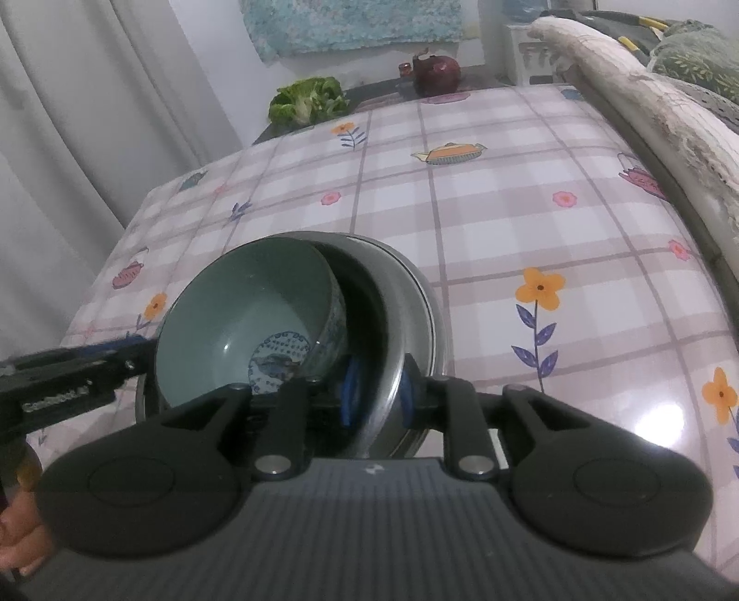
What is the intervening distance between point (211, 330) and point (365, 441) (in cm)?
12.0

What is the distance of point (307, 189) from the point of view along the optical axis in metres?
0.377

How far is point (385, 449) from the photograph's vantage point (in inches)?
4.58

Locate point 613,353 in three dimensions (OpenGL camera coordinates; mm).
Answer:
(140, -43, -163)

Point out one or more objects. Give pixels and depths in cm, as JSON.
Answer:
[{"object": "steel bowl", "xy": [407, 296], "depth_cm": 15.1}, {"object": "green bowl", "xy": [250, 315], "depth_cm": 19.6}]

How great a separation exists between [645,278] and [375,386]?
20.1 centimetres

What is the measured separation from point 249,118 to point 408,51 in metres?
1.013

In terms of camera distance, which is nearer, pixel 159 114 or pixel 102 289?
pixel 102 289

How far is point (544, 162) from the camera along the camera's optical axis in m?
0.294

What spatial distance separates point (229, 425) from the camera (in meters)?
0.068

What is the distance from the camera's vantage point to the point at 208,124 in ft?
5.109

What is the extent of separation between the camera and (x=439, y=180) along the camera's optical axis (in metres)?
0.318

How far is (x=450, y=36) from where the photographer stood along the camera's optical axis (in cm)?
159.7

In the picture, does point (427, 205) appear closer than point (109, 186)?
Yes

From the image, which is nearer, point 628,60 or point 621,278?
point 621,278

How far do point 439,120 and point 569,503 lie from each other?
444mm

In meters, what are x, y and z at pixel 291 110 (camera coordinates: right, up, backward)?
(-0.169, 0.346, -0.632)

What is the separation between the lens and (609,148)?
28.6 cm
